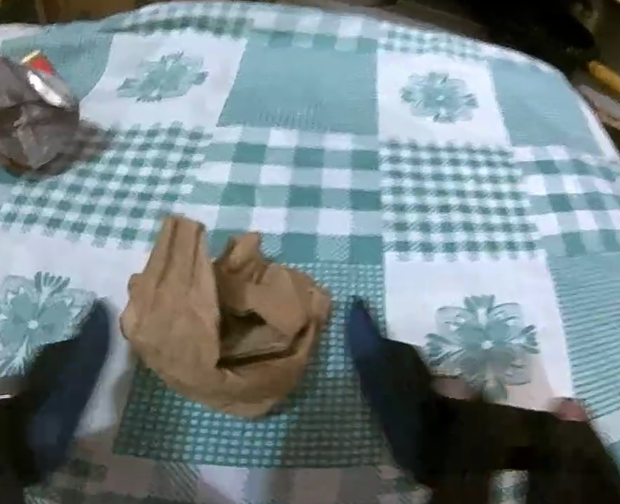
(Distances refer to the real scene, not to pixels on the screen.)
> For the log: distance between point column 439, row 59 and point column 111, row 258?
About 22.9 centimetres
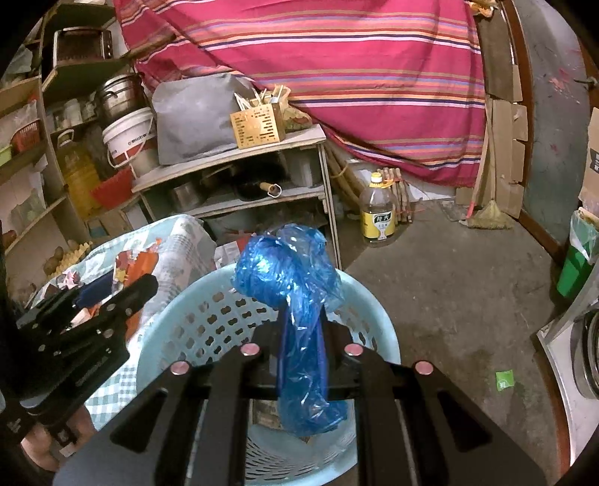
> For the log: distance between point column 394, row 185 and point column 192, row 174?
About 88.8 centimetres
